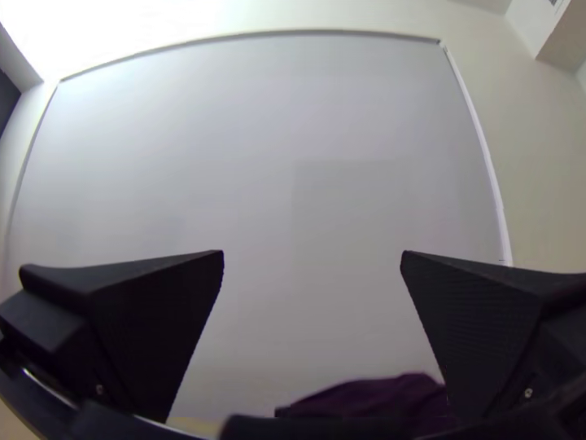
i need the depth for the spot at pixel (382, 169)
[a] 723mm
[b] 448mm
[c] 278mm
[a] 723mm
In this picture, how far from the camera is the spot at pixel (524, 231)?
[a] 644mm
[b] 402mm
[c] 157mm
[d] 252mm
[a] 644mm
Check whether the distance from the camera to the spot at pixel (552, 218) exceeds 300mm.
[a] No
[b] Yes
[b] Yes
